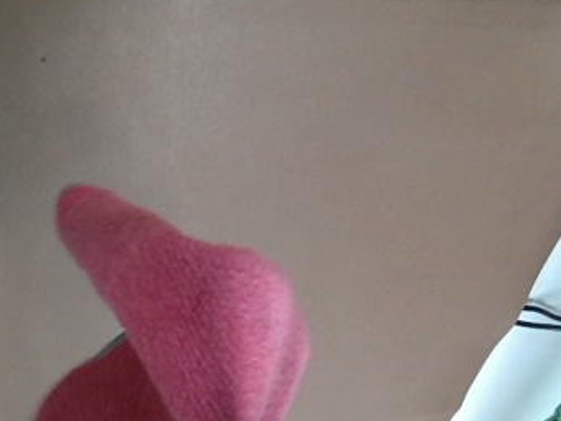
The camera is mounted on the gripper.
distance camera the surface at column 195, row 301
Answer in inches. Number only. 5.7
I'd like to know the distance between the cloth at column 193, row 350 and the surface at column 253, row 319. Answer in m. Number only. 0.015
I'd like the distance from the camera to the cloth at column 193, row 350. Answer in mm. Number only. 142
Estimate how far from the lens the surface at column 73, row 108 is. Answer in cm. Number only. 38.7
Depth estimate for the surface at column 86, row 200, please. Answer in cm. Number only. 21.1
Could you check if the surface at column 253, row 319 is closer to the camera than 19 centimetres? yes
